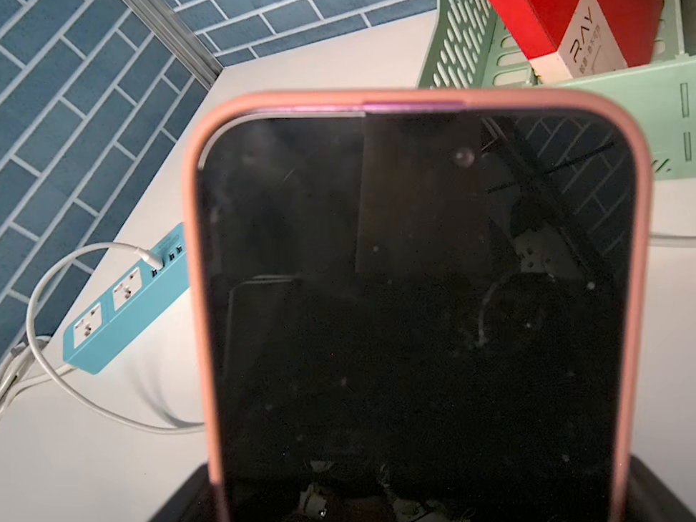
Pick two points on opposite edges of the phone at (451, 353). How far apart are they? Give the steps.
Real span ≈ 7.2 cm
Opposite edges: (199, 353), (636, 353)
Span in the image = 636 - 199 = 437 px
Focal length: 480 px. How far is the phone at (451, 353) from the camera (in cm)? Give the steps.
Depth = focal length × real span / span in the image = 480 × 7.2 / 437 = 7.9 cm
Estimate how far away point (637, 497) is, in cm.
8.1
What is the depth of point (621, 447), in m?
0.080
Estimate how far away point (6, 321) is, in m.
0.567
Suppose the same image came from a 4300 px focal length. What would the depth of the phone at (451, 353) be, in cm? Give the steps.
Depth = focal length × real span / span in the image = 4300 × 7.2 / 437 = 70.8 cm
